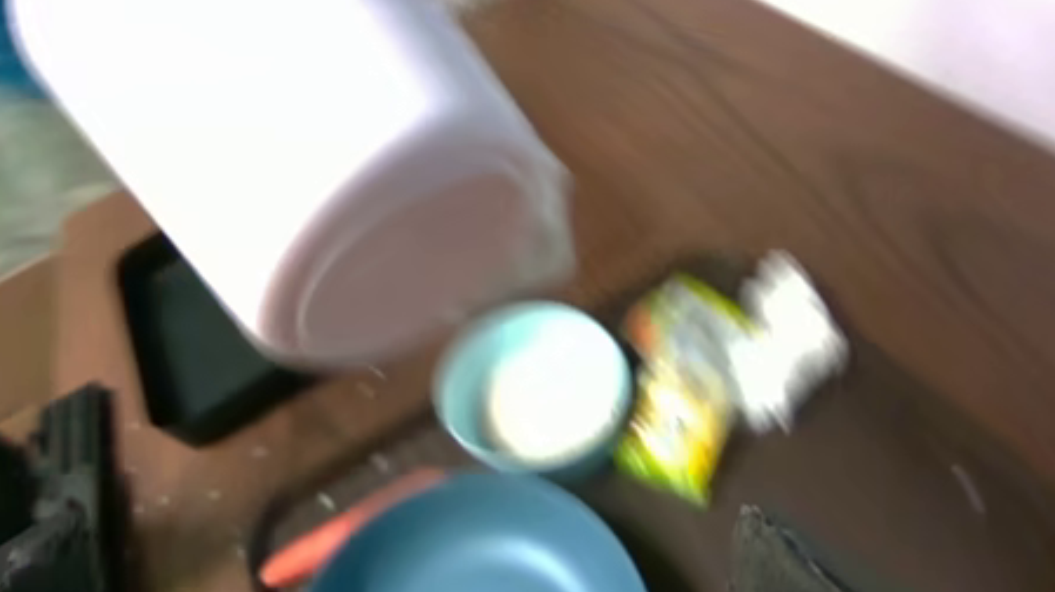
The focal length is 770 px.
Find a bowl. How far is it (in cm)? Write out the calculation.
Pixel: (532, 391)
Edge pixels: (434, 375), (628, 399)
Span in the image = √((628 − 434)² + (399 − 375)²) = 195 px
Physical span ≈ 12.8 cm
Depth = focal length × physical span ÷ span in the image = 770 × 12.8 ÷ 195 = 50.5 cm
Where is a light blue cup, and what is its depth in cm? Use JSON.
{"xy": [506, 334], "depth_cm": 53.1}
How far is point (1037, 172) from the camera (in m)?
0.527
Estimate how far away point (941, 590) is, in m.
0.379
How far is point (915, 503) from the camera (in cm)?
41.0
